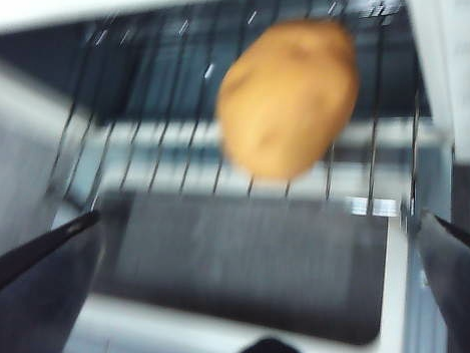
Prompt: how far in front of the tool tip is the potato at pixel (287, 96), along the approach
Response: 7.2 cm

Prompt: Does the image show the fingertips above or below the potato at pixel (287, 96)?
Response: below

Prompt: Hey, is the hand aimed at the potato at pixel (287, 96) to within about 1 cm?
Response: no

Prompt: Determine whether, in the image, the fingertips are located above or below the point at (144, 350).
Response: above

